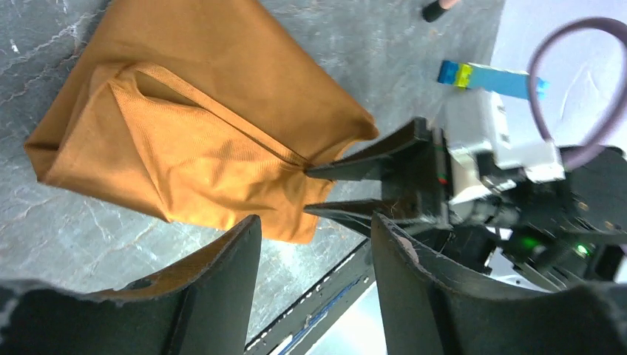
Measure the sideways offset of the soft orange-brown cloth napkin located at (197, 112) from the jaws.
A. left: 7.6cm
B. right: 7.6cm
Answer: A
Does the TCP fall short of the soft orange-brown cloth napkin after 3cm along its heading?
A. Yes
B. No
Answer: A
